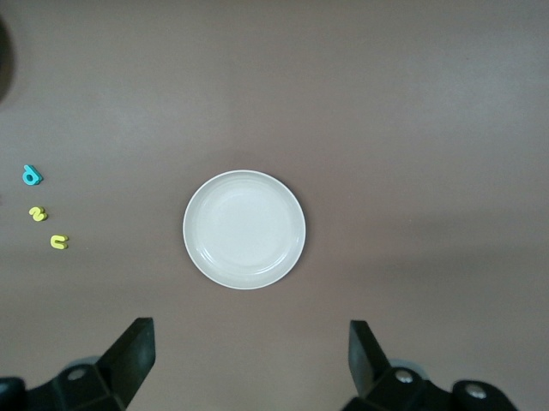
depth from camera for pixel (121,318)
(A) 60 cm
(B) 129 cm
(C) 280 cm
(A) 60 cm

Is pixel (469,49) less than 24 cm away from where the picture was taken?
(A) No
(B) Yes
(A) No

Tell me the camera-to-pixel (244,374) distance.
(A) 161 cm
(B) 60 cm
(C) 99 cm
(B) 60 cm

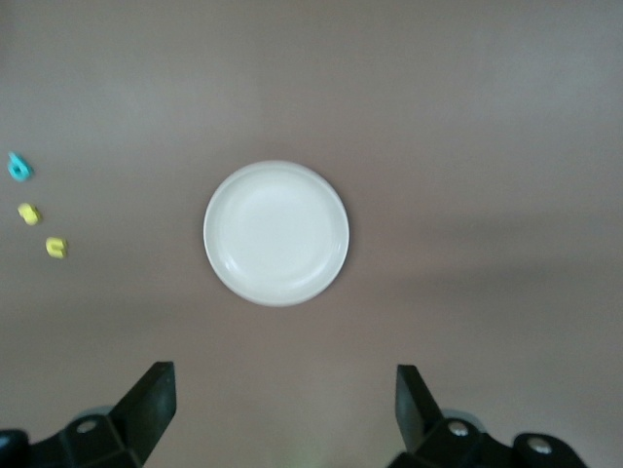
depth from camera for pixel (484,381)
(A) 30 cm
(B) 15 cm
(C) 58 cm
(C) 58 cm

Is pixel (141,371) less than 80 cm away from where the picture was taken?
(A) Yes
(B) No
(A) Yes

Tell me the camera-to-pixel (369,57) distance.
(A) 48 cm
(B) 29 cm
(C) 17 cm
(A) 48 cm

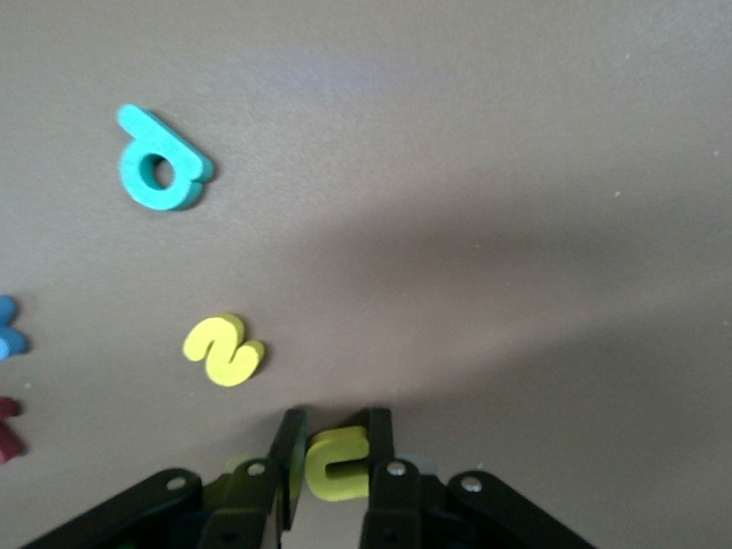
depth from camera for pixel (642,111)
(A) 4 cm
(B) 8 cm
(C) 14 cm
(C) 14 cm

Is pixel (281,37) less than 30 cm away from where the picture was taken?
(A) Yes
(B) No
(A) Yes

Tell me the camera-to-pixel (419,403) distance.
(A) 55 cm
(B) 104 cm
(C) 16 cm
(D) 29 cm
(C) 16 cm

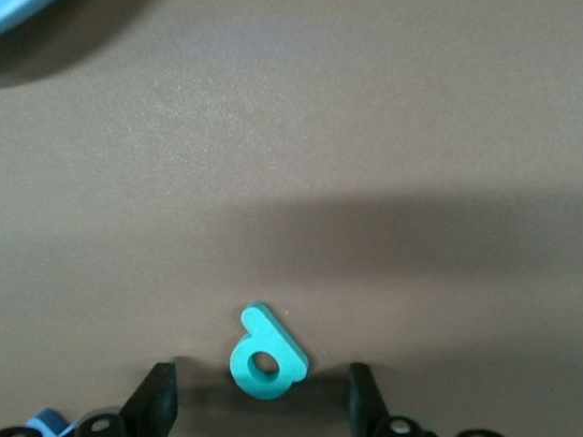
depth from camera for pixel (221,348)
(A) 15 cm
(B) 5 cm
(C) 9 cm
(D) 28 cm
(A) 15 cm

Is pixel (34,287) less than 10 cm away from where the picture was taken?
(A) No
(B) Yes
(A) No

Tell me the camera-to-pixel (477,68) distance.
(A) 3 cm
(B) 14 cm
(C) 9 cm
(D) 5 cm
(B) 14 cm

